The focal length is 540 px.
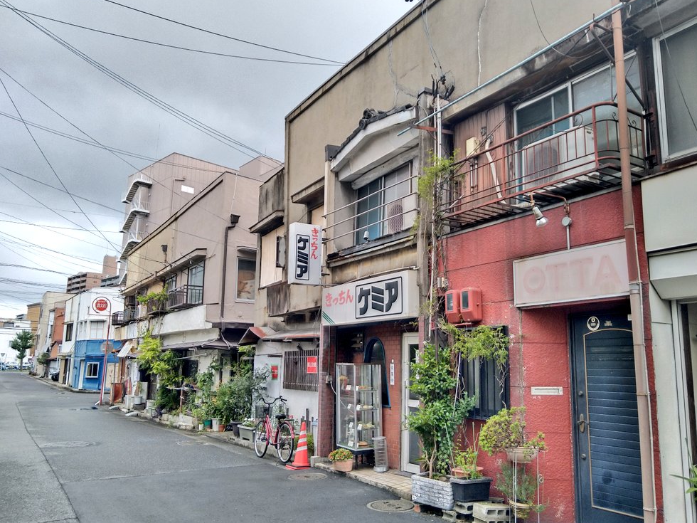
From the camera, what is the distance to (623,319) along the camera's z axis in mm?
6917

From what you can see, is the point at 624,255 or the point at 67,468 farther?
the point at 67,468

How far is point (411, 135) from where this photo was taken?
1014 cm

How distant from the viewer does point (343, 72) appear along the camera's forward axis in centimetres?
1321

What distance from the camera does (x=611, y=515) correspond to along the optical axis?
676cm

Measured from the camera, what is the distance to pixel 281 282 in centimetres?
1524

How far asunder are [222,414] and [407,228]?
1117 centimetres

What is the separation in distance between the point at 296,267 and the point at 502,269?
5222mm

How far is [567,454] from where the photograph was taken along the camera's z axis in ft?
23.7

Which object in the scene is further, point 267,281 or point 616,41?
point 267,281

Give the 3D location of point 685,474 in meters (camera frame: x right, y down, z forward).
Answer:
(3.67, 2.33, 5.86)

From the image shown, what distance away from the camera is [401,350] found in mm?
10808

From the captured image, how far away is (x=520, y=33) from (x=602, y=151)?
9.29ft

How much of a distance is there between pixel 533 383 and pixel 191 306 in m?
17.7

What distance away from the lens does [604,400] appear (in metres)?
7.03

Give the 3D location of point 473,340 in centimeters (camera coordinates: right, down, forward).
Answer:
(181, 115, 785)

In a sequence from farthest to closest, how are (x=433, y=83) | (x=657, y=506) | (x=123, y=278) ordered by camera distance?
(x=123, y=278) > (x=433, y=83) > (x=657, y=506)

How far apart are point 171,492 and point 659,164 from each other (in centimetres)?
879

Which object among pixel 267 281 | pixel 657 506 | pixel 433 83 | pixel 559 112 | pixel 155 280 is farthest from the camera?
pixel 155 280

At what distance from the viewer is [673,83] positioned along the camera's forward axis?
645 centimetres

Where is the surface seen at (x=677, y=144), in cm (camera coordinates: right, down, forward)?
(385, -136, 632)

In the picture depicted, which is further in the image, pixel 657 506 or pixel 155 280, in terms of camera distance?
pixel 155 280

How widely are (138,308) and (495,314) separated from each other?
2773cm
